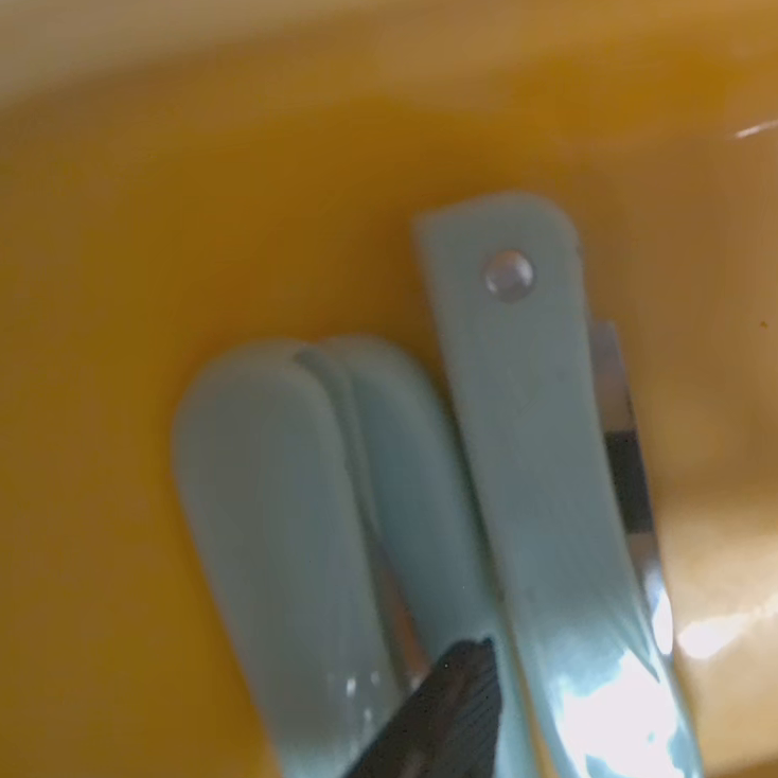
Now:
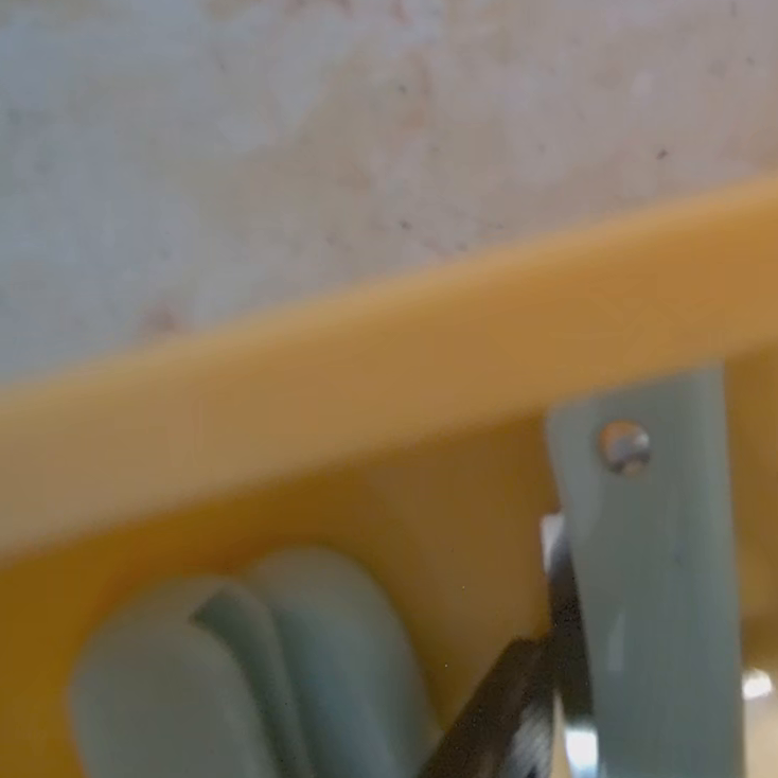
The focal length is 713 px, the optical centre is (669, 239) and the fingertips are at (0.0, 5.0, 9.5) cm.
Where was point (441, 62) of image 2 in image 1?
out of view
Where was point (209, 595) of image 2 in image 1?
[290, 353]
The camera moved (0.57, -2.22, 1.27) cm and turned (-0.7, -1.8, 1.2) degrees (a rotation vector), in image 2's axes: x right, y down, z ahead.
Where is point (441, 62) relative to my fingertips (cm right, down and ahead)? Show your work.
Match in image 1: out of view, so can't triangulate
Estimated depth ≈ 8.1 cm
Right of the camera = (x - centre x) * depth / focal length = (441 - 669) * 8.1 / 713 = -2.6 cm
Down from the camera = (y - centre y) * depth / focal length = (62 - 239) * 8.1 / 713 = -2.0 cm
From the fingertips = (right, down, depth) - fingertips = (-2.6, -2.0, 8.1) - (0.0, 5.0, 9.5) = (-2.6, -7.0, -1.4) cm
If I closed now, would that point be between the fingertips? no
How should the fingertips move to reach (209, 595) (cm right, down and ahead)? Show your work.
Match in image 1: (290, 353)
Lens distortion: small
Without the rotation = (290, 353) rotated by (0.7, 1.8, -1.2) degrees = (321, 350)
Disparity in y = 350 - 595 = -245 px
Pixels from centre = 350 - 239 = 111 px
Depth = (focal length * move down - pixels from centre * move ahead) / disparity = (713 * (-2.22) - 111 * 1.27) / (-245) = (-1582.86 - 140.97) / (-245) = -1723.83 / (-245) = 7.0 cm
Right of the camera ≈ -4.6 cm
Down from the camera ≈ 3.3 cm
From the fingertips = (right, down, depth) - fingertips = (-4.6, 3.3, 7.0) - (0.0, 5.0, 9.5) = (-4.6, -1.7, -2.5) cm
If I closed now, would that point be between the fingertips? no
